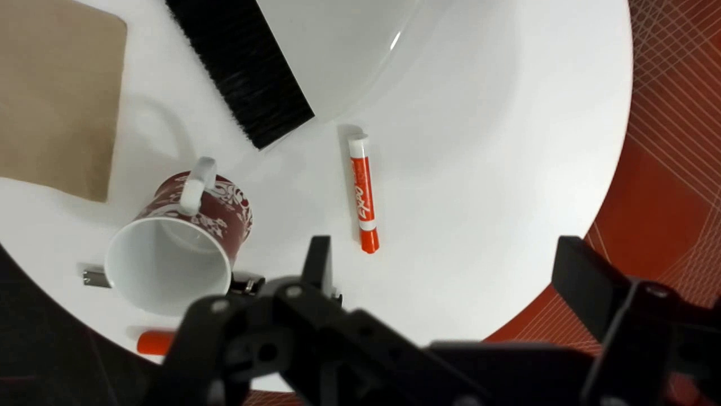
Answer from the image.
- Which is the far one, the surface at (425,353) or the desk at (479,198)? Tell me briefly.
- Probably the desk at (479,198).
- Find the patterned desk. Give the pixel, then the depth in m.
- This photo doesn't show any patterned desk.
